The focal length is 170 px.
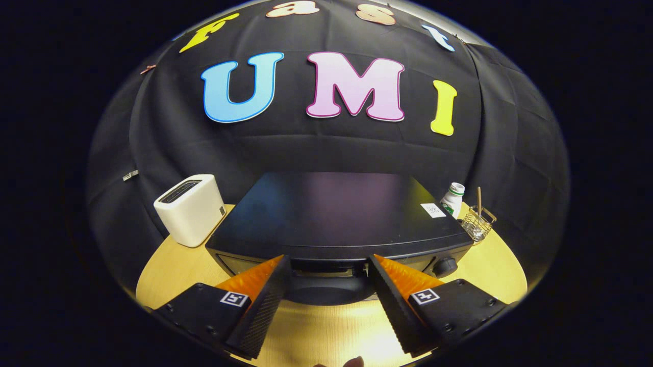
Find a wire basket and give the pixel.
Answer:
[477, 223]

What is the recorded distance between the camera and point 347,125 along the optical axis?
0.548m

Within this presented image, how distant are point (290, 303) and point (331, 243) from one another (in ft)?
0.737

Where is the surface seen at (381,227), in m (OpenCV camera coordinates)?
(0.056, 0.048, 0.177)

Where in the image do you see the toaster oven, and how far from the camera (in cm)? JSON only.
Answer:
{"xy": [331, 214], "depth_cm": 19.9}

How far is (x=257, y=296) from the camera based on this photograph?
0.071 meters

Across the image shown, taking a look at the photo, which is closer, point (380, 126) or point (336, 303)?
point (336, 303)

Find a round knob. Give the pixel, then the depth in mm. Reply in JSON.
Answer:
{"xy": [444, 266], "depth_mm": 147}

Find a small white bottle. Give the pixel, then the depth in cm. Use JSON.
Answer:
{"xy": [452, 200], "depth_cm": 31.2}

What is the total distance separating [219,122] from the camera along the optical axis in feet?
1.535

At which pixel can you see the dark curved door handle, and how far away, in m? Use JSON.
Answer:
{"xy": [328, 289], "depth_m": 0.117}

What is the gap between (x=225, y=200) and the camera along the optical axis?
62.4 centimetres

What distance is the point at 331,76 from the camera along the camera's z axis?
17.64 inches

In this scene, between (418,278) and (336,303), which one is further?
(336,303)

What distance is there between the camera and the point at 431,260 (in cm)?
14.7

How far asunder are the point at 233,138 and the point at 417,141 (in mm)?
721

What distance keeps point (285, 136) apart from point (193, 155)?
41.0 cm

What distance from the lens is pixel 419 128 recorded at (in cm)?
57.6

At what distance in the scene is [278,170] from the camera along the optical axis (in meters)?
0.598

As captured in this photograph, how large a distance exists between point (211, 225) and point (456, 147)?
106.6 centimetres

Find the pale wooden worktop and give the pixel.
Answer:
[169, 276]

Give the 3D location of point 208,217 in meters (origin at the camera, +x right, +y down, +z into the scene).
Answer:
(-0.344, 0.089, 0.370)

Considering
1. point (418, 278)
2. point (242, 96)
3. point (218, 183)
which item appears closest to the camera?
point (418, 278)
